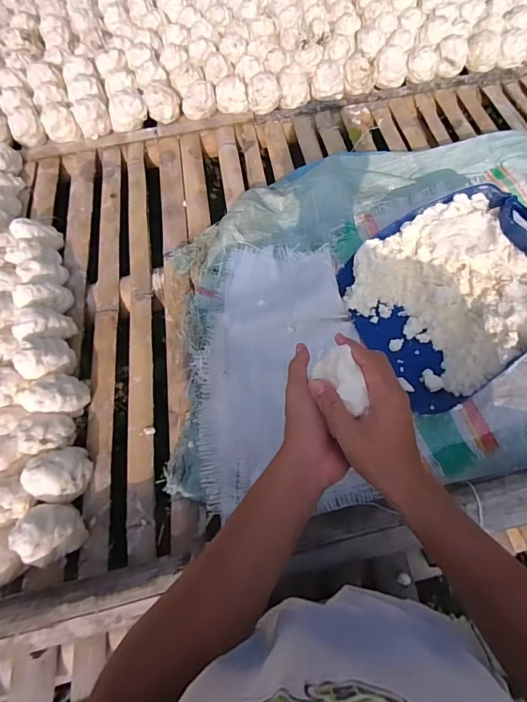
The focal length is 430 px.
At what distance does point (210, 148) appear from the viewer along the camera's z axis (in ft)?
3.229

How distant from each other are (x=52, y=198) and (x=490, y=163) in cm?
96.8

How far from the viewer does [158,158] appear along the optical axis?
3.217 ft

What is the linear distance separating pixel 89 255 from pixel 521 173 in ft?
2.947

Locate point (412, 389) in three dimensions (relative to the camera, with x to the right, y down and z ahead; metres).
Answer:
(0.236, 0.058, 0.690)

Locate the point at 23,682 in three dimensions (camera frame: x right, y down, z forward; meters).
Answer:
(-0.275, 0.374, 0.591)

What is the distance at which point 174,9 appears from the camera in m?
1.088

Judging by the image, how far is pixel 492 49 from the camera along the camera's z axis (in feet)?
3.126

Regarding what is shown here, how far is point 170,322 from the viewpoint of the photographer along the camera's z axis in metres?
0.794

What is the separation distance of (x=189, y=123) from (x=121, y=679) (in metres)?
1.030

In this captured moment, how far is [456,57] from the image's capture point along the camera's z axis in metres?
0.969

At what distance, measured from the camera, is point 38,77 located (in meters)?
0.992

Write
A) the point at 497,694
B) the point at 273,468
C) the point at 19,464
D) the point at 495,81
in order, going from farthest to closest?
1. the point at 495,81
2. the point at 19,464
3. the point at 273,468
4. the point at 497,694

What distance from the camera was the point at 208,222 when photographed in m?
0.892

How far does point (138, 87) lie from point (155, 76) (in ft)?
0.166

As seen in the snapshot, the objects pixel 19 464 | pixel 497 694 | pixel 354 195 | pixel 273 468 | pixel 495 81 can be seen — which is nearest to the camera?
pixel 497 694

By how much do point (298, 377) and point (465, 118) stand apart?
886mm

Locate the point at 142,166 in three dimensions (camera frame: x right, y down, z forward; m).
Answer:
(-0.286, -0.436, 0.978)

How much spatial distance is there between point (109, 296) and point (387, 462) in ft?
2.009

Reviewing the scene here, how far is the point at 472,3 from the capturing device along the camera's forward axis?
1013 millimetres

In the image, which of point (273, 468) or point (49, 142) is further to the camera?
point (49, 142)

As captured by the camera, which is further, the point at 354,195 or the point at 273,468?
the point at 354,195
